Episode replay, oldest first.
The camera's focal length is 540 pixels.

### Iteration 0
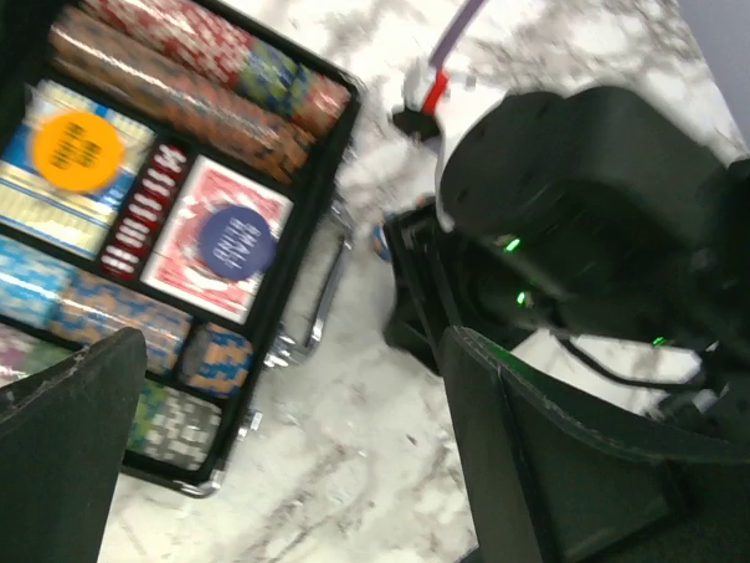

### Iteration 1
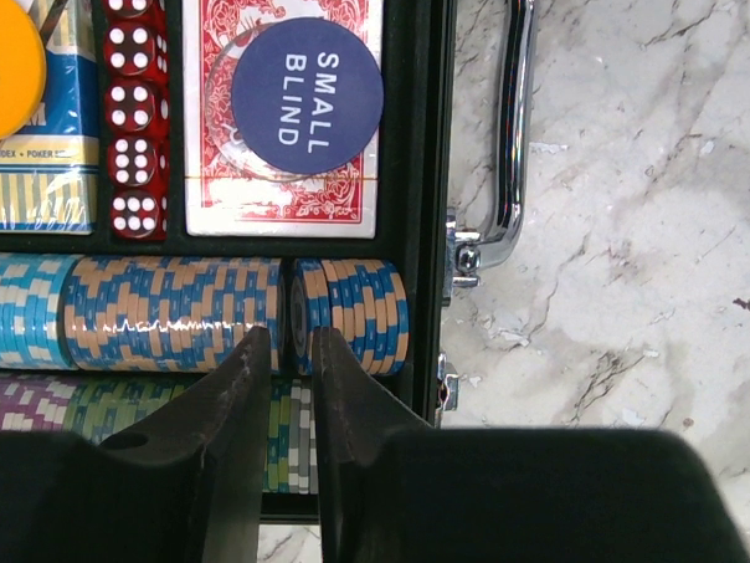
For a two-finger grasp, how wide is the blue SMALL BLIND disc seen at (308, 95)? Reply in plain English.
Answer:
For the blue SMALL BLIND disc seen at (308, 95), the width is 0.05m.
